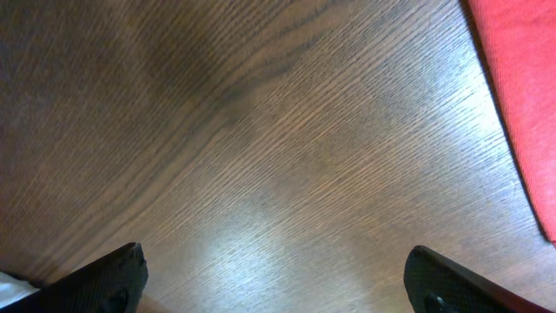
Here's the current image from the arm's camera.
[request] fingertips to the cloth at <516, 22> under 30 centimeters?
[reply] Yes
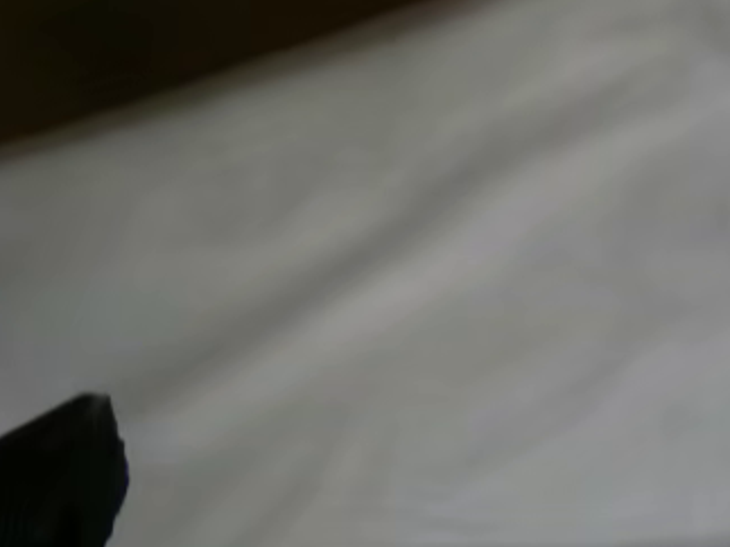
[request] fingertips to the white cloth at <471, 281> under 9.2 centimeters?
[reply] No
